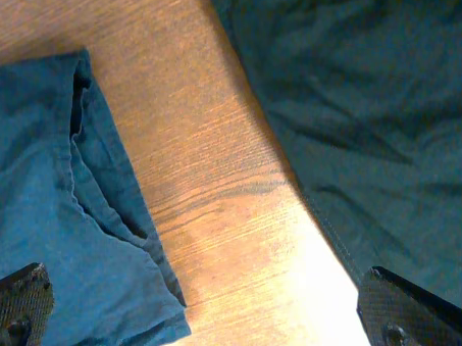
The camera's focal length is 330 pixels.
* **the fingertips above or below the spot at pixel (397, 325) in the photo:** Above
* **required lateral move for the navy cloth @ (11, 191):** Left
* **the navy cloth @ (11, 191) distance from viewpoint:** 26.9 cm
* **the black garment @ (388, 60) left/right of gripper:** Right
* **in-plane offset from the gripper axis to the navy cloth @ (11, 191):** Left 15.9 cm, then down 6.3 cm
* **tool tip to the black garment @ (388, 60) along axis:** 18.2 cm
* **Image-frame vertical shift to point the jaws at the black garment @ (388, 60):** Up
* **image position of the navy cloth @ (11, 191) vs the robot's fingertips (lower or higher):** Higher
